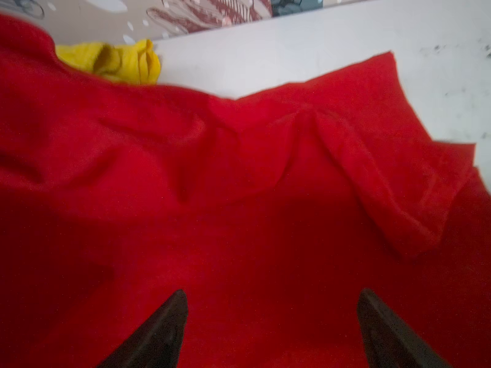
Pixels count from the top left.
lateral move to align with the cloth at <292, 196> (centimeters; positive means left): -1.9
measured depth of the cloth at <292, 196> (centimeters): 18.7
